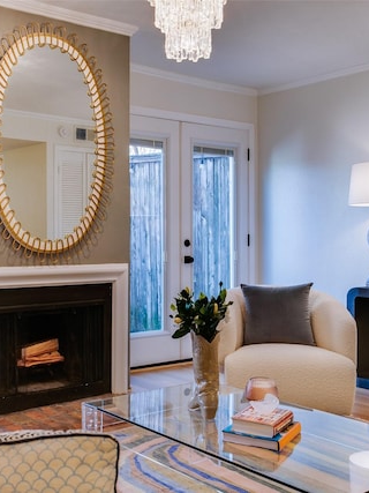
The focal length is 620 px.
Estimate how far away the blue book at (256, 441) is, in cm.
214.1
